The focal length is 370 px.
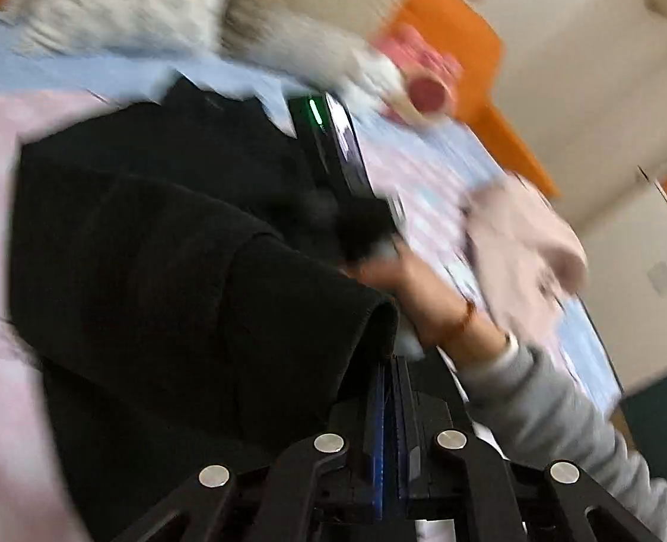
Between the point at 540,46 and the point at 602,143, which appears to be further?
the point at 602,143

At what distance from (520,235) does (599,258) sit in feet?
4.912

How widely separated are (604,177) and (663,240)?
0.763 meters

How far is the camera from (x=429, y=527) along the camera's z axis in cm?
33.5

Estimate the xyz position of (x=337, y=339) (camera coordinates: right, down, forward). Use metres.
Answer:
(0.001, 0.019, 0.100)

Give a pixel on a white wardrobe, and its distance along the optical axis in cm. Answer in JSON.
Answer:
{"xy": [600, 67], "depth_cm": 163.7}

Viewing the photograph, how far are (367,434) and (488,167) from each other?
127.4 centimetres

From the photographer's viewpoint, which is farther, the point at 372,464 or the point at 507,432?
the point at 507,432

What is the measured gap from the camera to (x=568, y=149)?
84.53 inches

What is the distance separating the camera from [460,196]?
0.891 meters

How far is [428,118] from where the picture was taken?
93.6 cm

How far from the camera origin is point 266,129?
56.8 centimetres

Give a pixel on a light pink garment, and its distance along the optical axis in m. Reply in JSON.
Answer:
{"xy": [530, 238], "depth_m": 0.644}

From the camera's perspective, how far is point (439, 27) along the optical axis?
88.3cm

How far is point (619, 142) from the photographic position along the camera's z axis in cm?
182.4

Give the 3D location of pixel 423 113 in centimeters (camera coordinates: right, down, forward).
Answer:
(23.4, -43.0, 91.3)

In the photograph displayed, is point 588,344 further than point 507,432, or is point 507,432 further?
point 588,344

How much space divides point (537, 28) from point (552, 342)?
4.908 ft

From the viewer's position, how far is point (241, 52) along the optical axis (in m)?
0.657

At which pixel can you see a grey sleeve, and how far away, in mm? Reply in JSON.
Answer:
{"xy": [554, 423], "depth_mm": 269}
